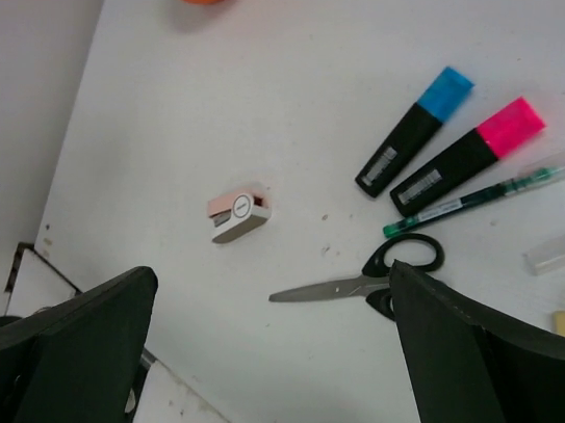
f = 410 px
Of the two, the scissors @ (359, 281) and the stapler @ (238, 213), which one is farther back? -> the stapler
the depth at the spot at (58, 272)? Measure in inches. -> 24.4 inches
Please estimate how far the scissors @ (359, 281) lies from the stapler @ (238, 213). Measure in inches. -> 4.9 inches
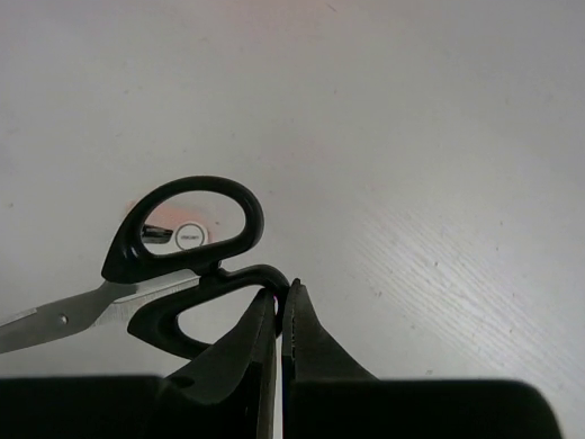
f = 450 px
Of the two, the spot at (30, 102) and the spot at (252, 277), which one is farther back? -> the spot at (30, 102)
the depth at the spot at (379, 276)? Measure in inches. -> 13.4 inches
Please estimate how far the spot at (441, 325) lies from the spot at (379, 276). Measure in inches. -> 2.4 inches
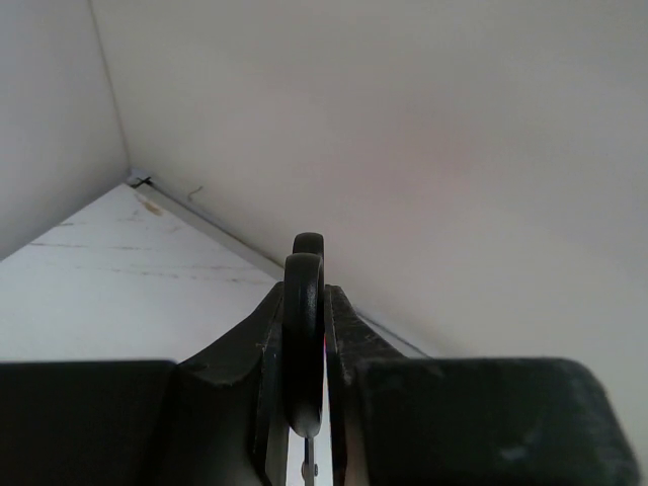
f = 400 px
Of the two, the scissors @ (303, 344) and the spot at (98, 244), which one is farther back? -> the spot at (98, 244)
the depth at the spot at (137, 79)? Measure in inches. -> 17.0 inches
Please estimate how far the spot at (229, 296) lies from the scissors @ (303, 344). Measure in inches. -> 14.1 inches
